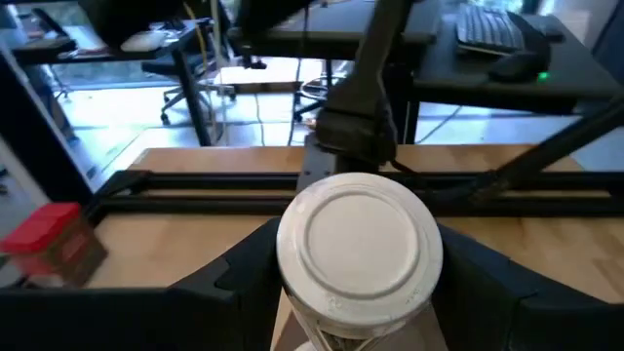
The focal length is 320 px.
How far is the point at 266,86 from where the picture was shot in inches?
119.52

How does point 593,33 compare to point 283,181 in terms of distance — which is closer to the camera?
point 283,181

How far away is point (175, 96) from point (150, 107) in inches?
10.31

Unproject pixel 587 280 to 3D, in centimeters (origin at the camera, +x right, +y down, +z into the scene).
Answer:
(28.8, 10.7, 33.0)

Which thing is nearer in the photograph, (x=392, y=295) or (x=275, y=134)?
(x=392, y=295)

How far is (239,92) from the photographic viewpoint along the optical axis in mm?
3035

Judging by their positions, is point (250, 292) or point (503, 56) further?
point (503, 56)

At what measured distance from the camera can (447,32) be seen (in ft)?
2.78

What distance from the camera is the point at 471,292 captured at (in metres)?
0.07

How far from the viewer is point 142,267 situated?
1.228 feet

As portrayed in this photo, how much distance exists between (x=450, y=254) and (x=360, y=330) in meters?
0.03

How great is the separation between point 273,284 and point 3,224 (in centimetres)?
242.8

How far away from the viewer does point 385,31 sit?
1.184ft

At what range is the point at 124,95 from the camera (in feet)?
10.26

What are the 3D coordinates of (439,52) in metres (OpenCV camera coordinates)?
(0.295, -0.301, 0.746)

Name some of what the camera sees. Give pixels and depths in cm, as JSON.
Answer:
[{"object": "white-lidded jar", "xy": [358, 250], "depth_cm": 8.1}]

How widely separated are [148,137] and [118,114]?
659mm

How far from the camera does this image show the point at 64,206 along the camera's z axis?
0.35m
